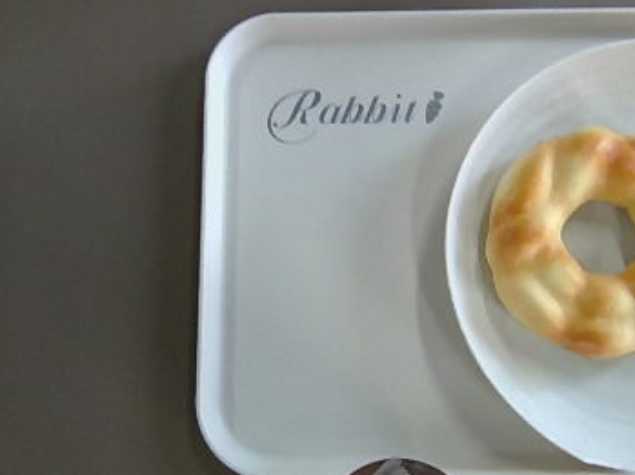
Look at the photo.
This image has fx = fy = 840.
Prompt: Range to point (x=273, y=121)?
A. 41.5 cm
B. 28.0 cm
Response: A

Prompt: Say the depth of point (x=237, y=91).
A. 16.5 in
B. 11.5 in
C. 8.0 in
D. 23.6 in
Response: A

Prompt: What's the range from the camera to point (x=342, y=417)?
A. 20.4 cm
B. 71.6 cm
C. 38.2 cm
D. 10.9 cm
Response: C

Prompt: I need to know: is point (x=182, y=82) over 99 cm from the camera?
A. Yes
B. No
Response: B

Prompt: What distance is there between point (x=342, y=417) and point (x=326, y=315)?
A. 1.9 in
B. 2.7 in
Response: A

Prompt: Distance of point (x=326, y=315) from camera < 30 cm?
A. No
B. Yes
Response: A

